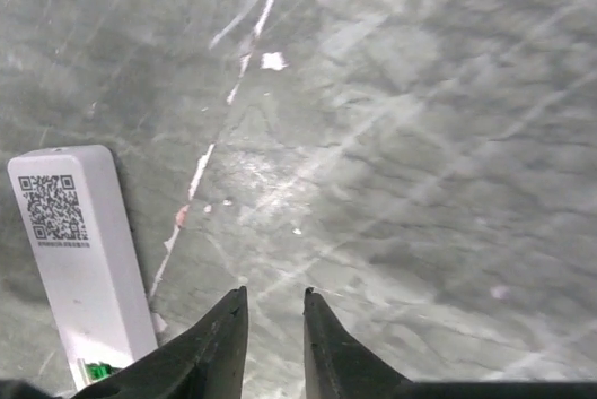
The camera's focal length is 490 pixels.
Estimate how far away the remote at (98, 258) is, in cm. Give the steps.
Physical span ~ 4.0 cm
Endpoints: (39, 275), (135, 248)
Span in the image = sqrt((135 - 39)**2 + (275 - 248)**2) = 100 px
Distance = focal length * physical span / span in the image = 490 * 4.0 / 100 = 19.6 cm
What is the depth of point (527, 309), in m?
0.171
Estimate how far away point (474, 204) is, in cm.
16.3
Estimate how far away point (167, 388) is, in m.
0.076
